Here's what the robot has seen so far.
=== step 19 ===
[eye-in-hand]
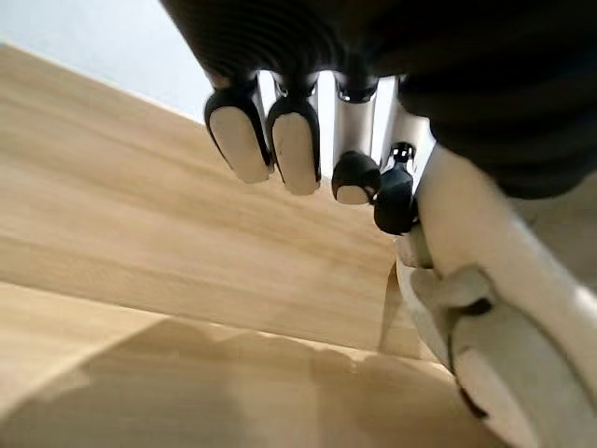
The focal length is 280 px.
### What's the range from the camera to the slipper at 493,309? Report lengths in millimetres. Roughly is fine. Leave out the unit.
70

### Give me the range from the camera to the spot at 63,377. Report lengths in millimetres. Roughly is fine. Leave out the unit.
76

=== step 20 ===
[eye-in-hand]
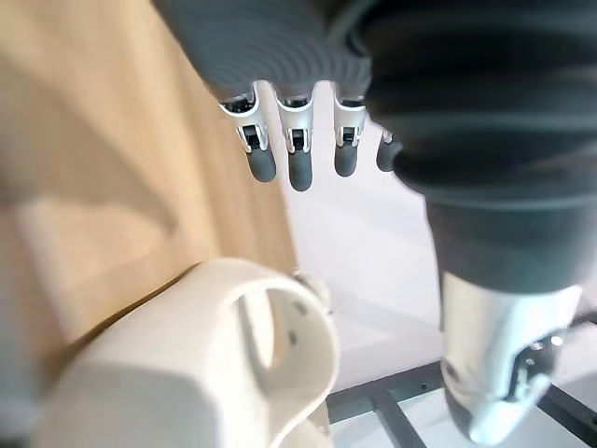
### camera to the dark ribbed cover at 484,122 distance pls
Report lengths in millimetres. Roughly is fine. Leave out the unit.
39

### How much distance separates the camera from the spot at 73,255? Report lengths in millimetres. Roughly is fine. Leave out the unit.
64

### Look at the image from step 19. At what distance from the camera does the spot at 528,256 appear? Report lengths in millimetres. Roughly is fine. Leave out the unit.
63

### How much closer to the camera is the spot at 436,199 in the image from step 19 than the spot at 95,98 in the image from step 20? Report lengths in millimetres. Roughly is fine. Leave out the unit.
39

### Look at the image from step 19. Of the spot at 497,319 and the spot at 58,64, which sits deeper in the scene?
spot at 58,64

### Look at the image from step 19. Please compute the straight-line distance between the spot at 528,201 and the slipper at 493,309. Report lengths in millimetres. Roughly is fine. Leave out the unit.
27

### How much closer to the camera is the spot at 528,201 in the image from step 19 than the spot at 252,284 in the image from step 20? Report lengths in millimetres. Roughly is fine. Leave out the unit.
67

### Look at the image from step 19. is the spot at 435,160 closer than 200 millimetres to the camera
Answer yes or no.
yes

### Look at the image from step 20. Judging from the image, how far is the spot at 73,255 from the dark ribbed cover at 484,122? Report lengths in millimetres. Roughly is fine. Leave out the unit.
84

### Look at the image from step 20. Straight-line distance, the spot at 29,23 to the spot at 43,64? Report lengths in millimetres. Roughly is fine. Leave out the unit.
13

